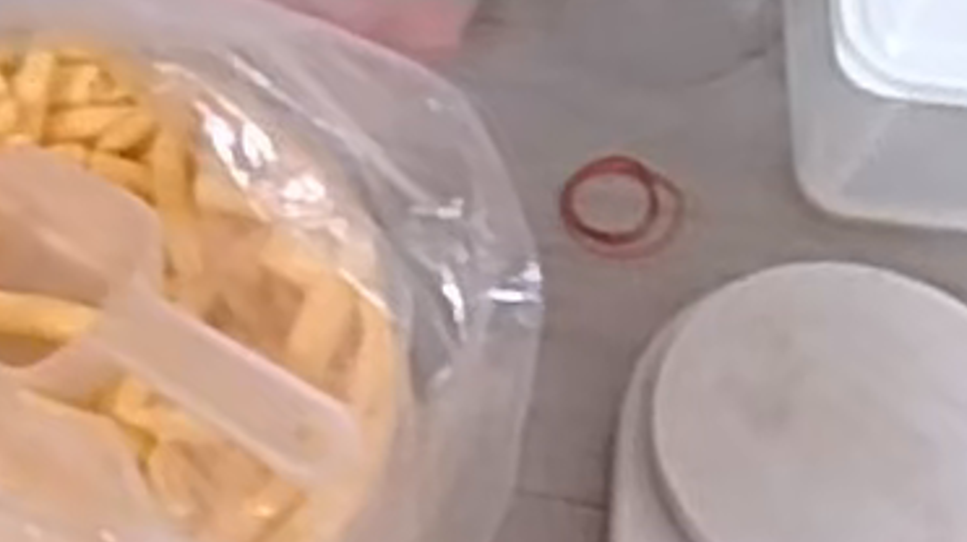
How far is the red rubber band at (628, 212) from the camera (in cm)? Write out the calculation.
Endpoints: (557, 206), (684, 206)
Physical size ≈ 4.7 cm
Apparent size = 684 - 557 = 127 px
Focal length ≈ 1870 px
Depth = focal length * physical size / apparent size = 1870 * 4.7 / 127 = 69.2 cm
